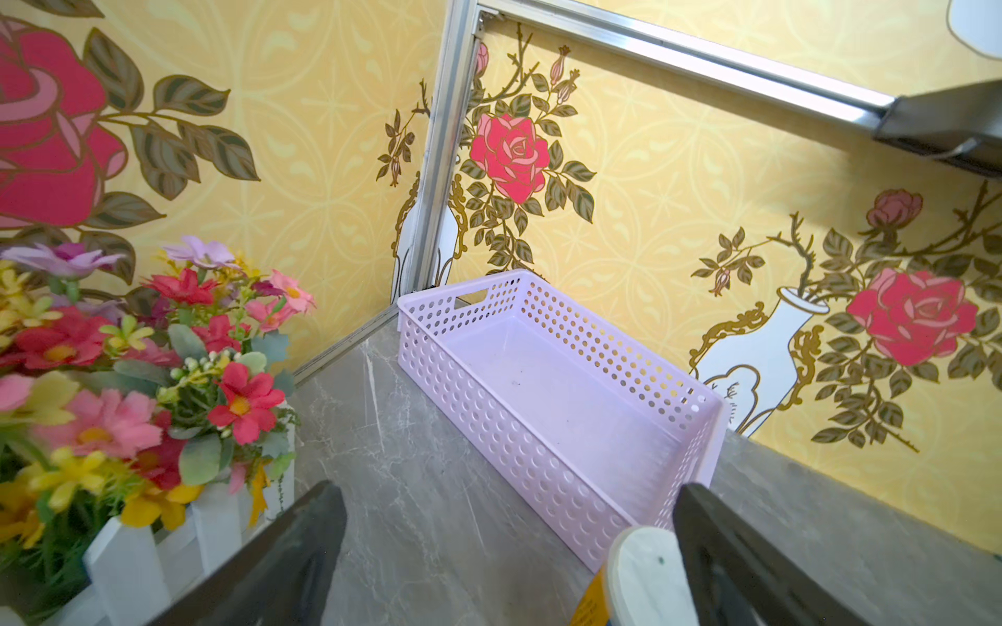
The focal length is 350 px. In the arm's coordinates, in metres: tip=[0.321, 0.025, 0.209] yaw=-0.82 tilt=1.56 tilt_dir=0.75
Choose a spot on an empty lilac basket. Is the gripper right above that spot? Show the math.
Empty lilac basket: pixel (541, 380)
Going straight down, the gripper lands: below the picture
Gap right in the picture ≈ 0.116 m
Gap up in the picture ≈ 0.327 m
Picture right, in the arm's axes = (cos(yaw), sin(yaw)) = (cos(-0.82), sin(-0.82)) = (0.682, -0.731)
Picture up, in the arm's axes = (-sin(yaw), cos(yaw)) = (0.731, 0.682)
Move = gap right · picture right + gap up · picture up = 0.116 · (0.682, -0.731) + 0.327 · (0.731, 0.682) = (0.318, 0.138) m
New position = tip + move = (0.321, 0.025) + (0.318, 0.138) = (0.639, 0.163) m
Distance to move = √(0.318² + 0.138²) = 0.347 m
Lined up (within 0.02 m)? 0.347 ≥ 0.02, so no
